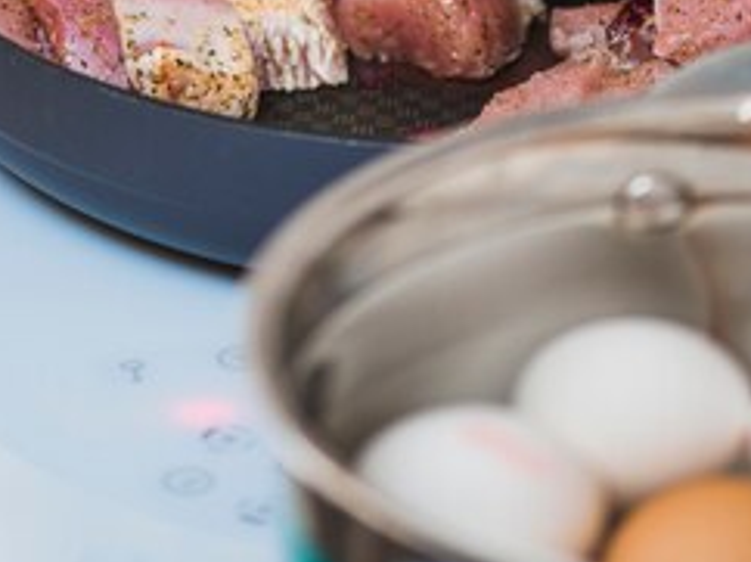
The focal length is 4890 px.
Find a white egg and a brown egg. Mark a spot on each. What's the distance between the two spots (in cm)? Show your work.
White egg: at (485, 482), depth ≈ 103.3 cm
Brown egg: at (724, 541), depth ≈ 103.1 cm
Offset in the image plane ≈ 5.2 cm
Depth offset = 103.3 - 103.1 = 0.2 cm
Distance = √(offset in the image plane² + depth offset²) = √(5.2² + 0.2²) = 5.2 cm
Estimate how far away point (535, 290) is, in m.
1.08
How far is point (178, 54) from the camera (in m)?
1.31
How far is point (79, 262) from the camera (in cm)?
131.7
